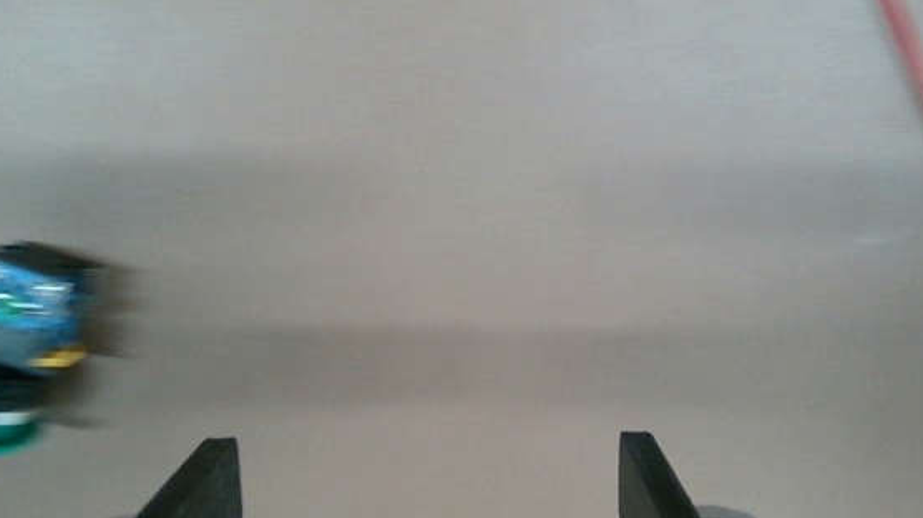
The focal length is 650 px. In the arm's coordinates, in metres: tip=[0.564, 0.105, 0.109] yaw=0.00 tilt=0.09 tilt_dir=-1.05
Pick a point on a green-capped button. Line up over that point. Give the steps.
Green-capped button: pixel (17, 339)
Where the gripper would land: (437, 305)
Gap right in the picture ≈ -0.161 m
Gap up in the picture ≈ 0.001 m
Picture right, in the arm's axes = (cos(yaw), sin(yaw)) = (cos(0.00), sin(0.00)) = (1.000, 0.000)
Picture up, in the arm's axes = (-sin(yaw), cos(yaw)) = (0.000, 1.000)
Move = gap right × picture right + gap up × picture up = -0.161 × (1.000, 0.000) + 0.001 × (0.000, 1.000) = (-0.161, 0.001) m
Goal = tip + move = (0.564, 0.105) + (-0.161, 0.001) = (0.403, 0.106) m
Distance to move = √((-0.161)² + 0.001²) = 0.161 m
Lined up before moving (within 0.02 m)? 0.161 ≥ 0.02, so no
